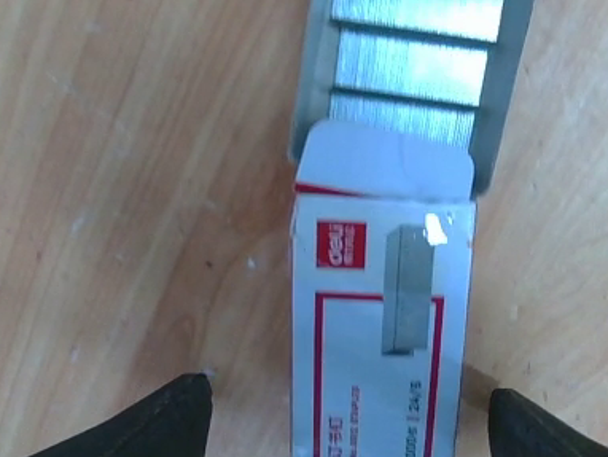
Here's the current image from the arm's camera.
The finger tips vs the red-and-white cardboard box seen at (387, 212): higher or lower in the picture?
Lower.

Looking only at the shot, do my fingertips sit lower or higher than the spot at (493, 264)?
Lower.

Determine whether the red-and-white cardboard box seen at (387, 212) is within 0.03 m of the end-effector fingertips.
No.

